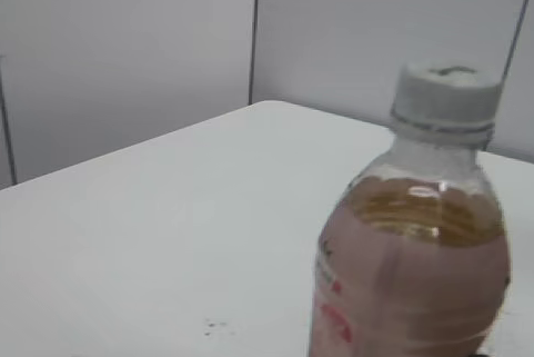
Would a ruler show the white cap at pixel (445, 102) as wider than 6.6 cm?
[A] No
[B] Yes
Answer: A
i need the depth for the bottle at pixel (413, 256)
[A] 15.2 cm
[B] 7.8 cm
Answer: A
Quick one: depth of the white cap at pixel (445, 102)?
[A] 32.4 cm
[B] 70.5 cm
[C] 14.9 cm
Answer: C
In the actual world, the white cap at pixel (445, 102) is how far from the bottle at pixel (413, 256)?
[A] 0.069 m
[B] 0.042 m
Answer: B
